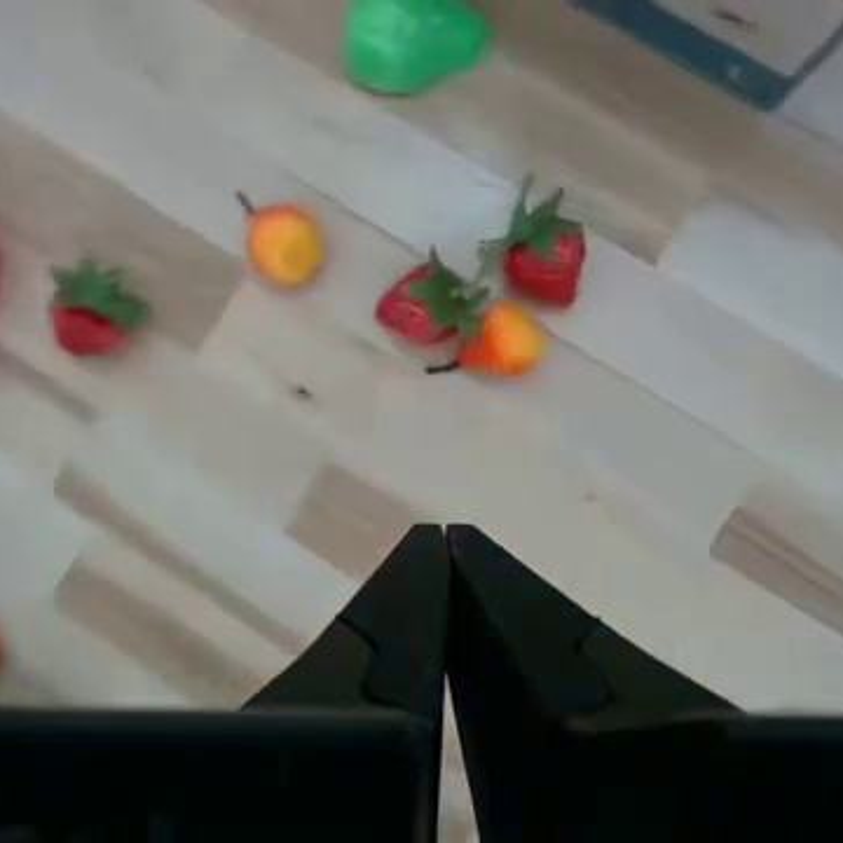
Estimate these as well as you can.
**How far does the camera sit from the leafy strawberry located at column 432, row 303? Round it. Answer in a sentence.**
The camera sees the leafy strawberry located at column 432, row 303 at a depth of 12 inches.

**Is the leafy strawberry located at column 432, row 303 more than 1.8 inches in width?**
no

